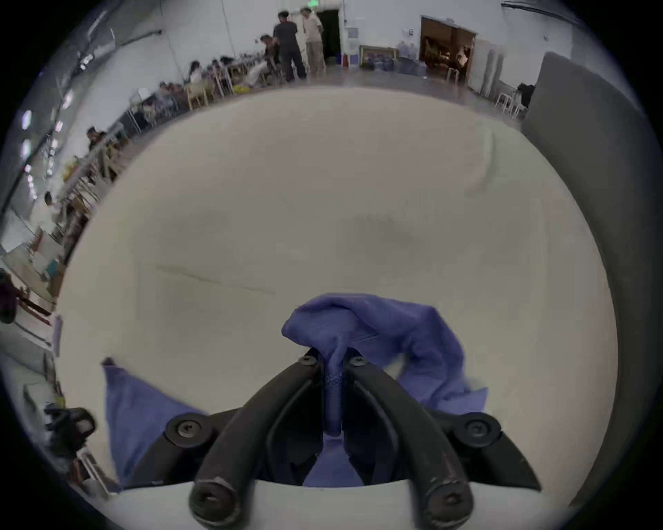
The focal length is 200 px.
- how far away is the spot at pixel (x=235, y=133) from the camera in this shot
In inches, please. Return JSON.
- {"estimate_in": 17.3}
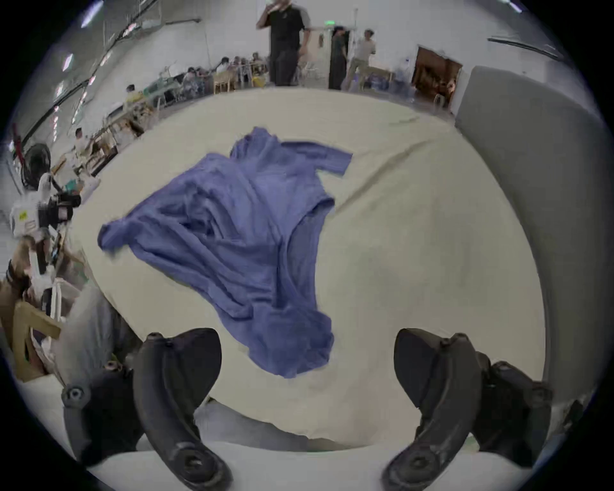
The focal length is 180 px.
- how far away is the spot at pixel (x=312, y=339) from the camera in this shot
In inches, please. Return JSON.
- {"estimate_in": 7.7}
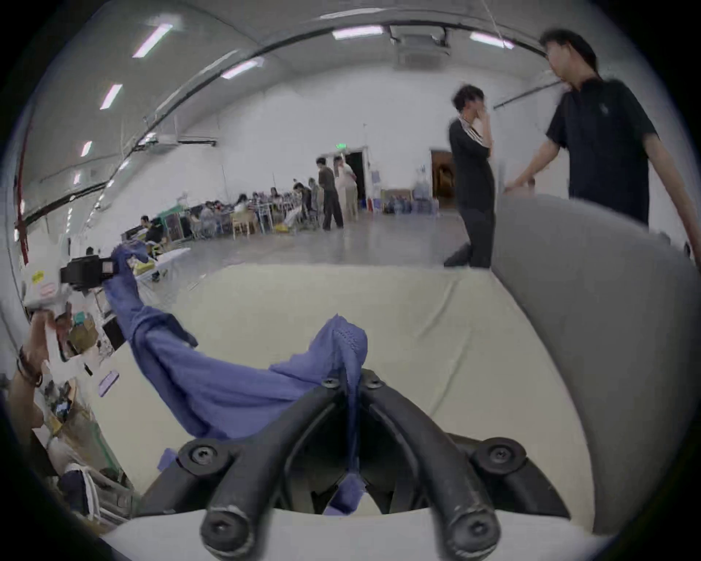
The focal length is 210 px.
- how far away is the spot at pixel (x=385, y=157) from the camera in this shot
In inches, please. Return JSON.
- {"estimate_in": 228.5}
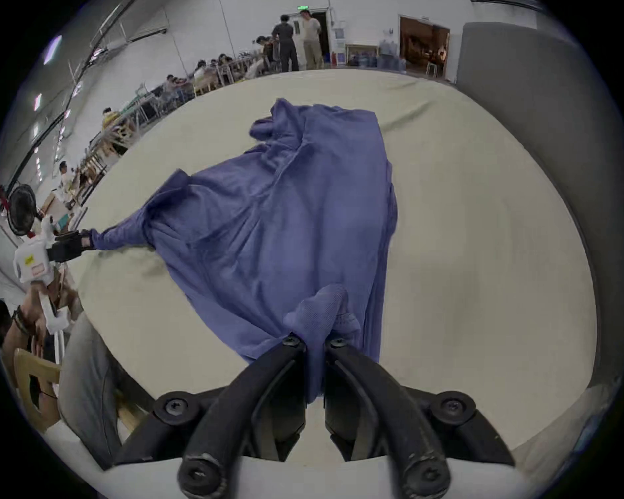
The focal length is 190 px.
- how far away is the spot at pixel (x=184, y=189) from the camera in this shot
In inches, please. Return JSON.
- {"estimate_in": 8.3}
